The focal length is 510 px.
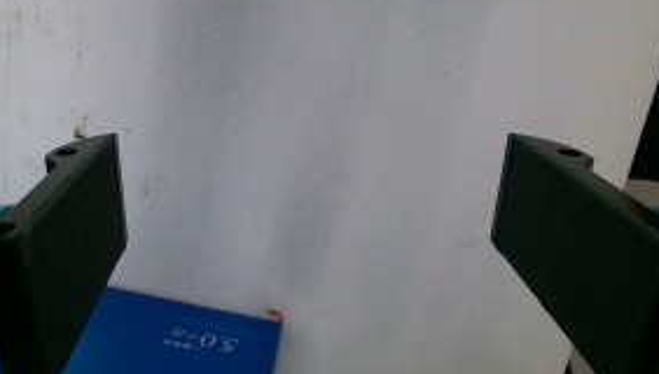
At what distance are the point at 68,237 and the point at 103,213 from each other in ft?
0.050

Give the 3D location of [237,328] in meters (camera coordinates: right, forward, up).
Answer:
(-0.046, 0.251, -0.070)

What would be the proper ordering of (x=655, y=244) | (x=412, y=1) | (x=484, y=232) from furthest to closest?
(x=484, y=232)
(x=412, y=1)
(x=655, y=244)

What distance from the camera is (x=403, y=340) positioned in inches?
10.60

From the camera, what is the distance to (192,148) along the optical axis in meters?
0.241

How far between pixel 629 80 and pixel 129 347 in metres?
0.248

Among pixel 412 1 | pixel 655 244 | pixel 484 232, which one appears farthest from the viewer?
pixel 484 232

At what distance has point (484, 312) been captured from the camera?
0.867ft

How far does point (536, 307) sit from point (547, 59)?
0.389 ft

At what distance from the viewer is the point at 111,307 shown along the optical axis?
0.244 m

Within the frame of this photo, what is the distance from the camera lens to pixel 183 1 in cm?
22.2

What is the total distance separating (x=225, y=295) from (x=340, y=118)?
0.359 feet

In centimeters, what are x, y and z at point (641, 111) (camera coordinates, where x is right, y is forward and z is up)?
(13.5, 23.7, 3.4)

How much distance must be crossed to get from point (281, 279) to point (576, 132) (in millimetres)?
153

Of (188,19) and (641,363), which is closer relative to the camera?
(641,363)

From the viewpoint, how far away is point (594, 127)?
0.239m

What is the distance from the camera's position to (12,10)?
22.2 cm

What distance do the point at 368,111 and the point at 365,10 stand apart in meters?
0.045

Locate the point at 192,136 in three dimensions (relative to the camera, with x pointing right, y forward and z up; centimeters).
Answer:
(-6.6, 23.9, 2.4)

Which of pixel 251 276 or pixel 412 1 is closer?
pixel 412 1

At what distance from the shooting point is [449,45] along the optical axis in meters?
0.228

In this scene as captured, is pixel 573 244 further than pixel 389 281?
No

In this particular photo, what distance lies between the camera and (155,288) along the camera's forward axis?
0.262 m
